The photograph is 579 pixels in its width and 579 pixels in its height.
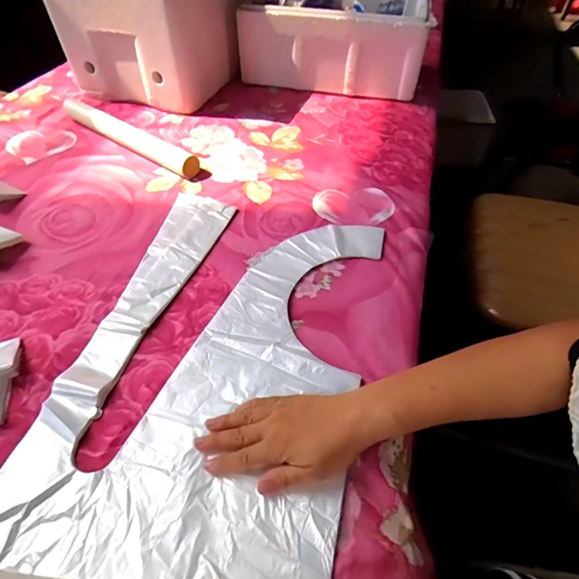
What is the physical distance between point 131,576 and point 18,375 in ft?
0.795

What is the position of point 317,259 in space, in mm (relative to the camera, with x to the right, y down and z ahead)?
(38, -41, 540)

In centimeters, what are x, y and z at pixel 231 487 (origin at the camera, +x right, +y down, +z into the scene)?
(-5.2, 17.7, 35.2)

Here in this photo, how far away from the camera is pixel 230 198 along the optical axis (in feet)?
2.068

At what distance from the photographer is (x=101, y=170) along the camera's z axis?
26.27 inches

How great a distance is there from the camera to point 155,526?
0.332 meters

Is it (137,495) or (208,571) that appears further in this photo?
(137,495)

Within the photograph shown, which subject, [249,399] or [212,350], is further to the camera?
[212,350]

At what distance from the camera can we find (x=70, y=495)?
347mm

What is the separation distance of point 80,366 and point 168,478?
160mm

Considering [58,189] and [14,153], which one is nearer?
[58,189]

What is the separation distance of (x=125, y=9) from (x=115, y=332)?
0.585m

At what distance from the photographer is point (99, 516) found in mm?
337

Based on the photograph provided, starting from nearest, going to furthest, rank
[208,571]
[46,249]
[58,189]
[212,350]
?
1. [208,571]
2. [212,350]
3. [46,249]
4. [58,189]

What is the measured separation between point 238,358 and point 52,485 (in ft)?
0.660

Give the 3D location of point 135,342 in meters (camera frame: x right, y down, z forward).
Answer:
(-0.176, 0.060, 0.451)

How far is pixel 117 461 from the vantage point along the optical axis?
36.5 centimetres

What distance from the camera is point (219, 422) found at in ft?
1.254

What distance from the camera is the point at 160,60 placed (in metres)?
0.735

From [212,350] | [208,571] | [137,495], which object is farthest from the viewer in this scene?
[212,350]

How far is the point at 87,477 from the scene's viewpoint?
356 millimetres

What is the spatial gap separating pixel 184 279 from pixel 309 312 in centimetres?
17.0

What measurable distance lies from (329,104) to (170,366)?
661 mm
